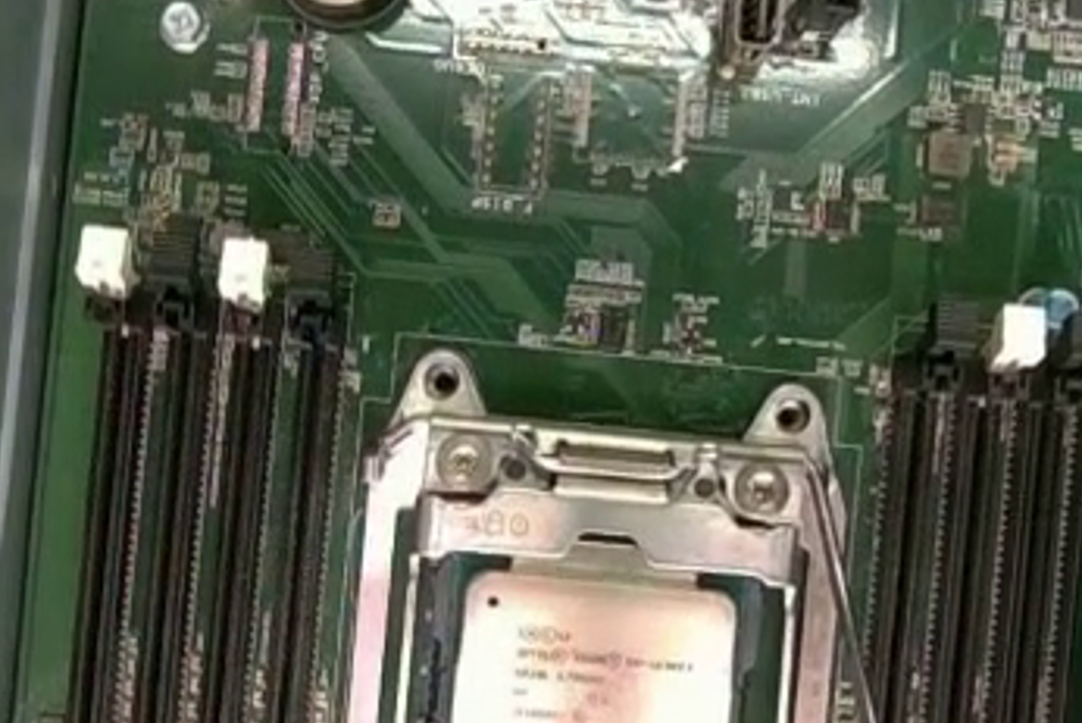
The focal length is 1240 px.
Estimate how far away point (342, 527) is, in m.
0.20
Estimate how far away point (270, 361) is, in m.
0.19
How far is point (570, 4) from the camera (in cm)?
19.8
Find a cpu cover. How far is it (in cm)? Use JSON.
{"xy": [605, 496], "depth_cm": 19.2}
